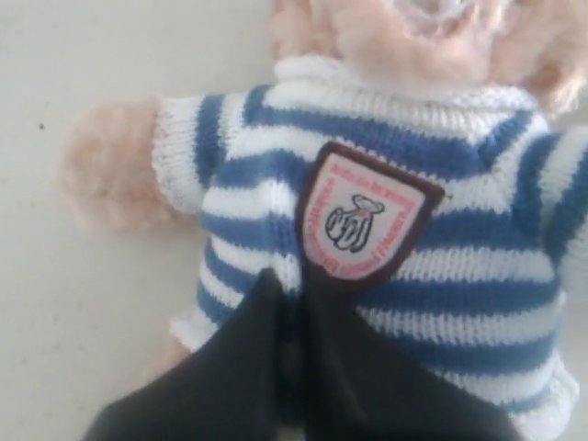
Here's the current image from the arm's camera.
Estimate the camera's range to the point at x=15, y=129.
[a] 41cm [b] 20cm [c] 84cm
b
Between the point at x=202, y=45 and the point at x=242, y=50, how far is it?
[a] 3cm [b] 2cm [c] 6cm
b
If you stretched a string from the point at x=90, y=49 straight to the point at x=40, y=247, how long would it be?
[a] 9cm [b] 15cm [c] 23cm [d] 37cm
a
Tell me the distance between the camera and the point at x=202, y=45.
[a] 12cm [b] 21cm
b
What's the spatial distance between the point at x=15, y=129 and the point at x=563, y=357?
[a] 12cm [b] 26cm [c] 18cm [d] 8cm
b
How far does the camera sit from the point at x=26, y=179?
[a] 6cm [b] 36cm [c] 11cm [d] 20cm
d
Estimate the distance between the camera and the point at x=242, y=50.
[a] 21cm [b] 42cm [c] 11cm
a
